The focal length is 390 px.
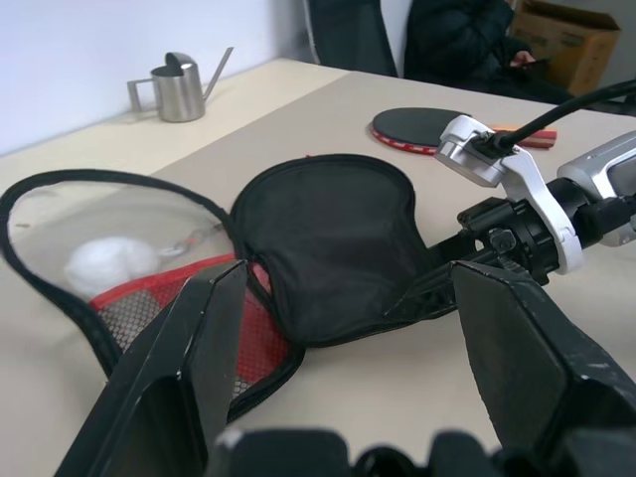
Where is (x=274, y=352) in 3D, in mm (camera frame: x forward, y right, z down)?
(284, -33, 83)

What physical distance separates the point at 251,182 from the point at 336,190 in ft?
0.332

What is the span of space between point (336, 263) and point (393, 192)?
0.130m

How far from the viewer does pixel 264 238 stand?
38.7 cm

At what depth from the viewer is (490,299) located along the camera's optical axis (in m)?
0.083

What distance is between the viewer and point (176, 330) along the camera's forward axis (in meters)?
0.066

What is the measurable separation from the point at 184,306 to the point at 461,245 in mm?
240

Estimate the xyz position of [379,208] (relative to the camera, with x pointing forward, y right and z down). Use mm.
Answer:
(415, 62, -32)

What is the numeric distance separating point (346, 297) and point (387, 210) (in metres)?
0.130

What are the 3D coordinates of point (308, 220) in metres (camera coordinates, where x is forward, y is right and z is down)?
(0.409, -0.012, -0.019)

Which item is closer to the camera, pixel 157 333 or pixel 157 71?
pixel 157 333

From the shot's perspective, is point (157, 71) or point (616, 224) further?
point (157, 71)

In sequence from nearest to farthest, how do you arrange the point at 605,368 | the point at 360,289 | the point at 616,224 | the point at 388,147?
the point at 605,368, the point at 616,224, the point at 360,289, the point at 388,147

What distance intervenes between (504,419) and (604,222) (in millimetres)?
215

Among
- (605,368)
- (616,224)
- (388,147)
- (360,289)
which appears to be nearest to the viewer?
(605,368)

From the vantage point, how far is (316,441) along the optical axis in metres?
0.052

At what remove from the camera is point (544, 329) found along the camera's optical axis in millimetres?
66

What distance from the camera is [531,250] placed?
0.235m

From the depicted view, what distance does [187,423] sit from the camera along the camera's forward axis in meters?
0.063

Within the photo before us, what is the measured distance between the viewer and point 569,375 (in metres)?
0.060

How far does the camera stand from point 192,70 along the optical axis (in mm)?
661

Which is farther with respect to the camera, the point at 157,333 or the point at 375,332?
the point at 375,332

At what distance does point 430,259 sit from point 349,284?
70 mm
